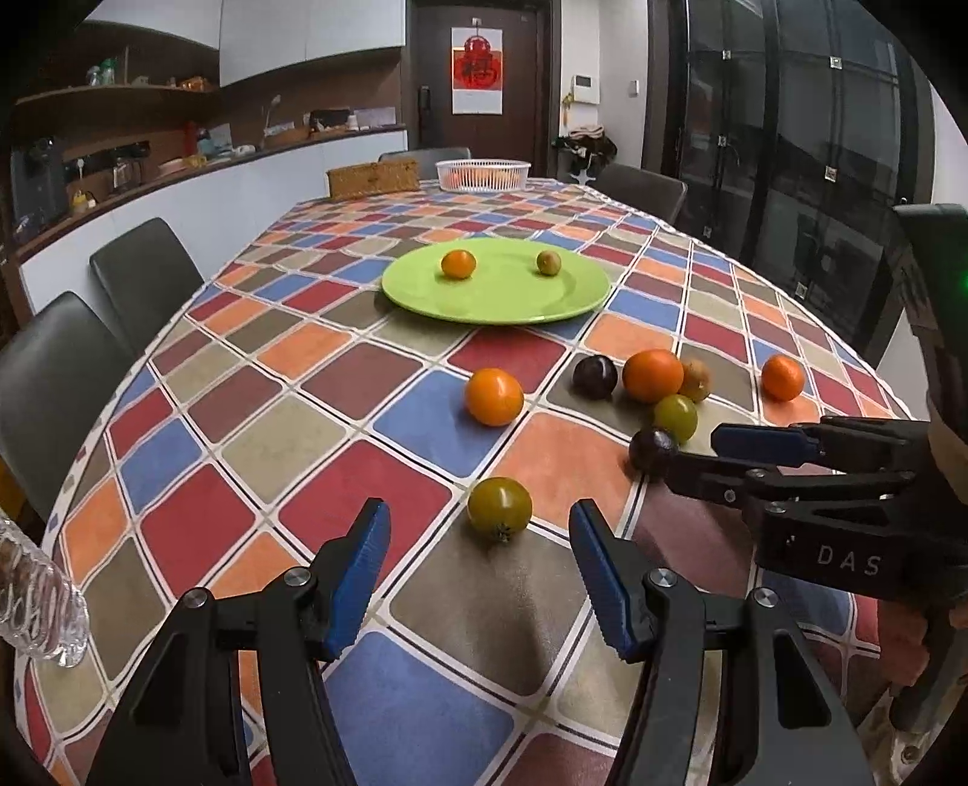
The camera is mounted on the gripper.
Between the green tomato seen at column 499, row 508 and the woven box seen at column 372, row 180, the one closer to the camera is the green tomato.
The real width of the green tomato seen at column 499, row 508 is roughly three centimetres.
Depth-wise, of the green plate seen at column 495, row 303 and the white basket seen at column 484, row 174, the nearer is the green plate.
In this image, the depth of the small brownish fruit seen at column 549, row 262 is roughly thirty-five centimetres.
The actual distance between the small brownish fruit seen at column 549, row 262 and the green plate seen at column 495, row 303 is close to nine centimetres.
